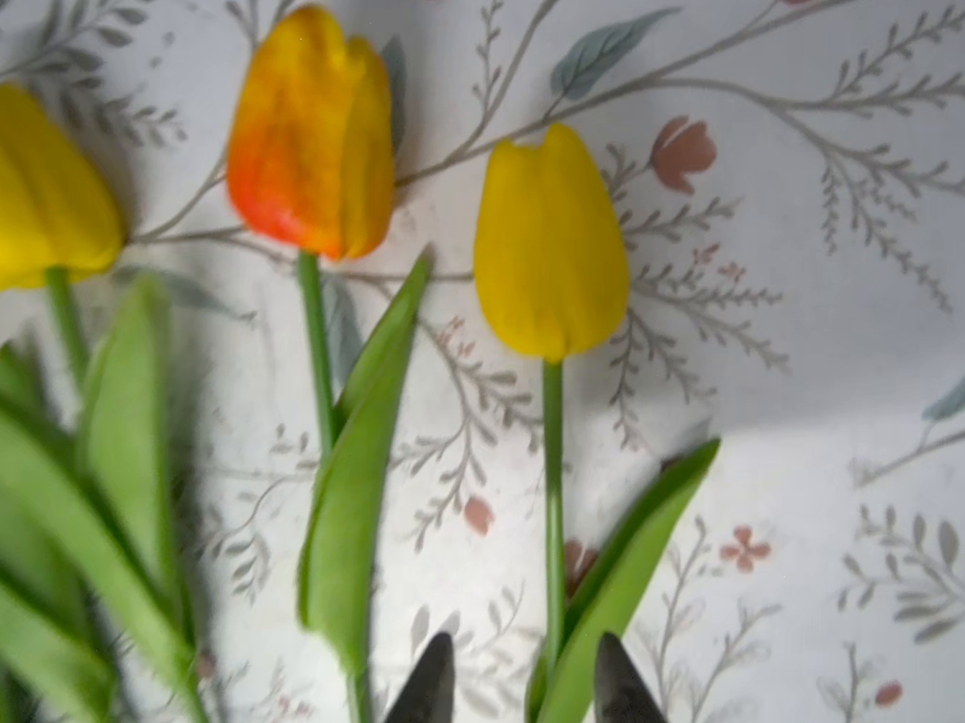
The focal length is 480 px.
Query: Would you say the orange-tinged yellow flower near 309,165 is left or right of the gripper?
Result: left
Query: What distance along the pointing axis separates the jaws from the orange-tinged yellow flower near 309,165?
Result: ~0.042 m
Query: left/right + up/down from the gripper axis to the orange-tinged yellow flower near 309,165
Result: left: 0.045 m, then up: 0.081 m
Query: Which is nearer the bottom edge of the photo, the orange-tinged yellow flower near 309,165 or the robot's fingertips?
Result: the robot's fingertips
